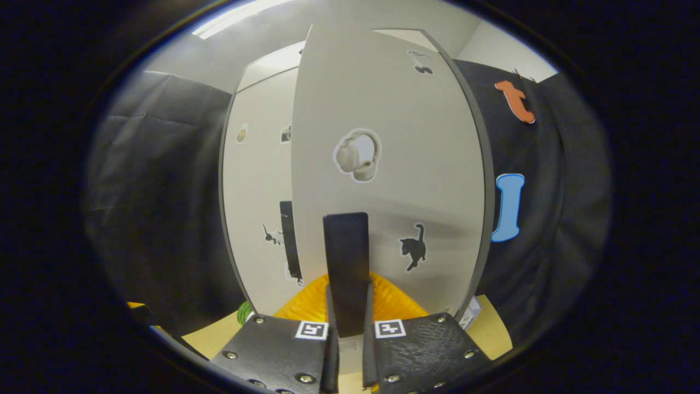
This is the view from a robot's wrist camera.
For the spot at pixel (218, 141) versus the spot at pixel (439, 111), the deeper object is the spot at pixel (218, 141).
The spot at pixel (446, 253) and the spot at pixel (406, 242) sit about 2.0 inches from each other.
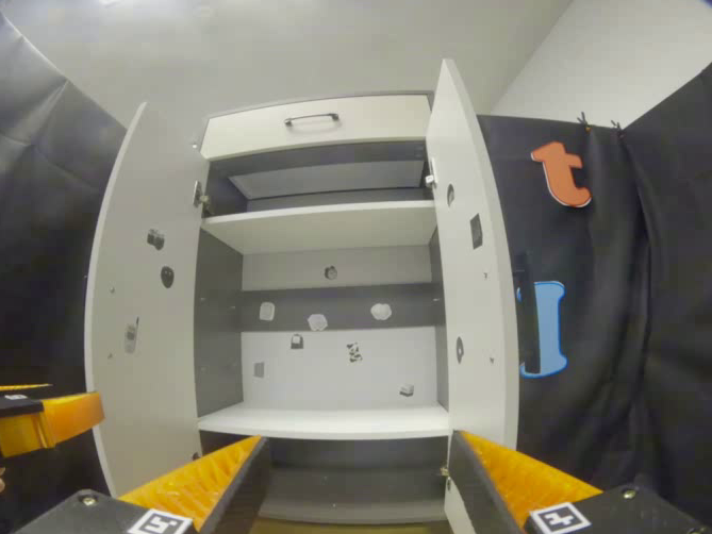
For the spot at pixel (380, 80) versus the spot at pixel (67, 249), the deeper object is the spot at pixel (380, 80).
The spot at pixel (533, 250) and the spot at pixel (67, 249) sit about 61.0 inches from each other.
